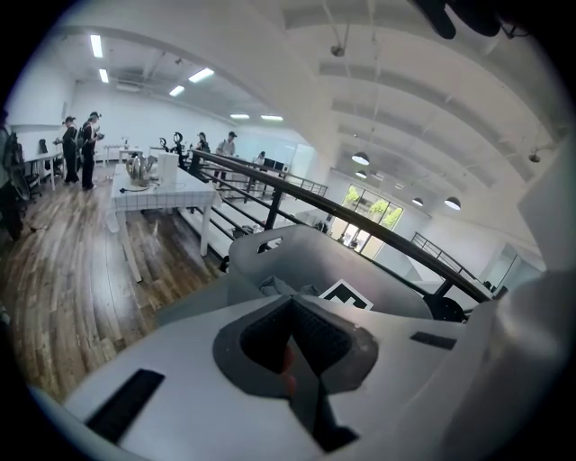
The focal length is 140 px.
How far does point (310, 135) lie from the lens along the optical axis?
359.1 cm

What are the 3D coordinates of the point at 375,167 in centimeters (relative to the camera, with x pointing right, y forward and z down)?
(391.4, 529.5, -288.9)

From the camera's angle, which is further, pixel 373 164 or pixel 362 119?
pixel 373 164

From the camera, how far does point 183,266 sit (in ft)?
3.703

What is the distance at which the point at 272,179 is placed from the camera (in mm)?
1005

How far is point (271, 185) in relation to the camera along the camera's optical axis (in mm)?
1023

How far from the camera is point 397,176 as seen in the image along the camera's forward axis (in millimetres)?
4959

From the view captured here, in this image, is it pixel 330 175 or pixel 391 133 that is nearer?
pixel 391 133

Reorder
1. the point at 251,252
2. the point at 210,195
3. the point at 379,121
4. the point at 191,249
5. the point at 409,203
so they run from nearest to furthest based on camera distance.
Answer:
the point at 251,252 → the point at 210,195 → the point at 191,249 → the point at 379,121 → the point at 409,203

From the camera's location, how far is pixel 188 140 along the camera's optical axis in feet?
14.287

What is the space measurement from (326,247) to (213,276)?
1.268m

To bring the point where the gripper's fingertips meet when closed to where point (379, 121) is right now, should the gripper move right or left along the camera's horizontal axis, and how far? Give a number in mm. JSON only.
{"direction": "right", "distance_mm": 2672}

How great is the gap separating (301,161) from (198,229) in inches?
183.18

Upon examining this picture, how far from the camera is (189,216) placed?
1.754m

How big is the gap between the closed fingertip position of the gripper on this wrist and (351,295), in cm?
11.2

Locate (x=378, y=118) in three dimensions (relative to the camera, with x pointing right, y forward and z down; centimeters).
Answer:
(261.1, 291.4, -330.9)

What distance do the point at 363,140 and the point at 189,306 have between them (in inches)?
251.25

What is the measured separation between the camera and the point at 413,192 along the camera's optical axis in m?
4.857

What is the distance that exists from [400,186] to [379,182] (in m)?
1.030

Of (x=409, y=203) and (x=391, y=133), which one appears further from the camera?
(x=409, y=203)

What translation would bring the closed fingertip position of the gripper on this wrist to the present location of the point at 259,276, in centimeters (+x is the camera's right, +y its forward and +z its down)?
(-7.5, 17.8, 5.0)

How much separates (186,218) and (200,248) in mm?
639

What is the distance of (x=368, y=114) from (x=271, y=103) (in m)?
3.080

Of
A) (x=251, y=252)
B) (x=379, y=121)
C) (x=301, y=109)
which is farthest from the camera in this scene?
(x=379, y=121)

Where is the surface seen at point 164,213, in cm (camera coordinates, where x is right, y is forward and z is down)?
(-195.7, 166.6, -25.4)

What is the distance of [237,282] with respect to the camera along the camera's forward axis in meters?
0.154

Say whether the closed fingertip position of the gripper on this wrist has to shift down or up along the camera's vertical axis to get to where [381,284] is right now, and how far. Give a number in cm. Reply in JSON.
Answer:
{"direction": "down", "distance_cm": 8.1}
